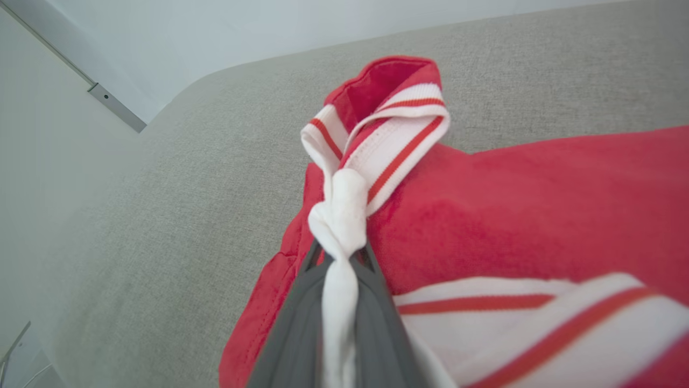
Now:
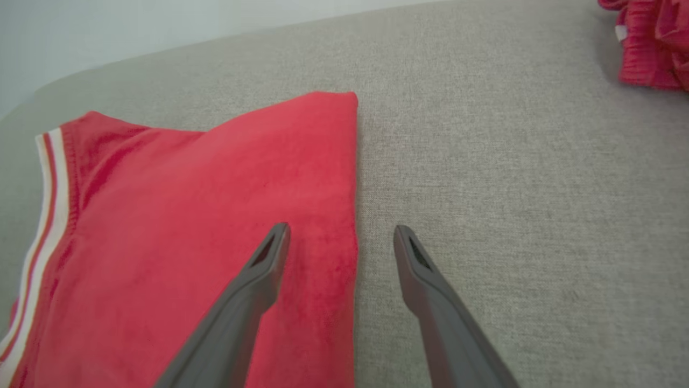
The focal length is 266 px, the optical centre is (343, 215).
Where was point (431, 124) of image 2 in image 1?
out of view
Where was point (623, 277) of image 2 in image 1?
out of view
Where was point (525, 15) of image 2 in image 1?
out of view
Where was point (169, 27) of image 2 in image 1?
[324, 19]
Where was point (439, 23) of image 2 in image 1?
out of view
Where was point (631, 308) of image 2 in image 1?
out of view
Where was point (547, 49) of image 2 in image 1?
out of view
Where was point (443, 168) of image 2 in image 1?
out of view
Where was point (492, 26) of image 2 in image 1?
out of view
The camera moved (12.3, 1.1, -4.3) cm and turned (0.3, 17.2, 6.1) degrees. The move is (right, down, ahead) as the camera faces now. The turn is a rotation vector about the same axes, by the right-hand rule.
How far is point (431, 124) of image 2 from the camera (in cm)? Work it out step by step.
Match in image 1: out of view, so can't triangulate
Estimated depth ≈ 17.7 cm
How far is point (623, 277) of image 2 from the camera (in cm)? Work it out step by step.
Match in image 1: out of view, so can't triangulate
Estimated depth ≈ 11.9 cm
